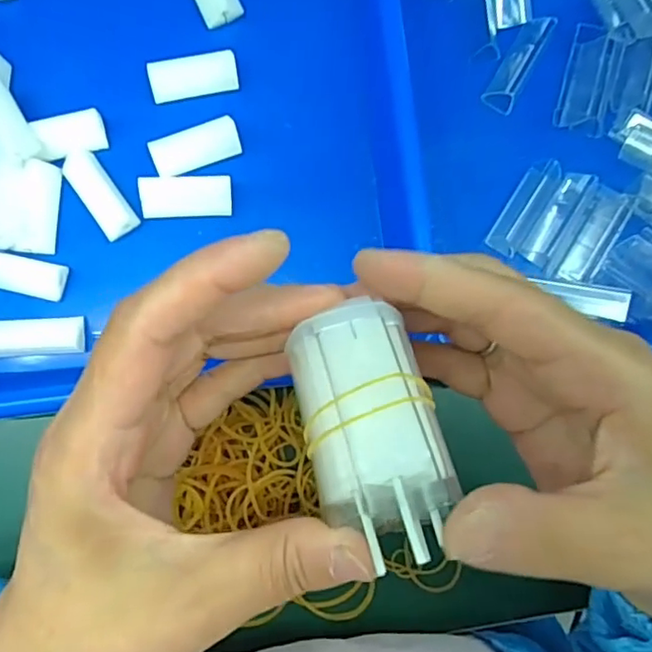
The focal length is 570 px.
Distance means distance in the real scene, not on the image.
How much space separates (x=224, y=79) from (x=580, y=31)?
202 mm

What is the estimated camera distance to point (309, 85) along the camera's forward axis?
30.3cm

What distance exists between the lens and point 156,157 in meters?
0.283

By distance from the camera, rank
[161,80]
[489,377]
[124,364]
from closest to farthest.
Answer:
1. [124,364]
2. [489,377]
3. [161,80]

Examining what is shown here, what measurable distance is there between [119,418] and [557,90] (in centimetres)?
30.8

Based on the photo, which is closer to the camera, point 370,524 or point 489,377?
point 370,524

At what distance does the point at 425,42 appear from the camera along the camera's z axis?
0.327 metres

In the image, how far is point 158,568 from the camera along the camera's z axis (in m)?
0.150

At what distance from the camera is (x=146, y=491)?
183 millimetres

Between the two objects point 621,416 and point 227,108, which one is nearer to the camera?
point 621,416

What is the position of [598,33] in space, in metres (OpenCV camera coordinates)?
(0.151, -0.163, 0.323)

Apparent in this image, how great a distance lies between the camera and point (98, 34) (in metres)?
0.302

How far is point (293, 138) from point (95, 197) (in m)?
0.108

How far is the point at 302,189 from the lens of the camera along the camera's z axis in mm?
302

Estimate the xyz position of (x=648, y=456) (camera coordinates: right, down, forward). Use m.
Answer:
(0.088, 0.036, 0.162)

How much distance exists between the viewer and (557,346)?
16.1 cm

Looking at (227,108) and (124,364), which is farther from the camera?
(227,108)

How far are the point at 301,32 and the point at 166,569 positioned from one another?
27.3 cm

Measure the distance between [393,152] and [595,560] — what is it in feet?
0.679

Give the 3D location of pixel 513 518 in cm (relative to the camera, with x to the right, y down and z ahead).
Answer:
(4.5, 4.6, 14.0)

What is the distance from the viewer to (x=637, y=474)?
16.2 centimetres

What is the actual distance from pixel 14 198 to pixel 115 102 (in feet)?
0.250

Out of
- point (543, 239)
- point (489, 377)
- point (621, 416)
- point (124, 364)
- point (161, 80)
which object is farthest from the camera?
point (543, 239)
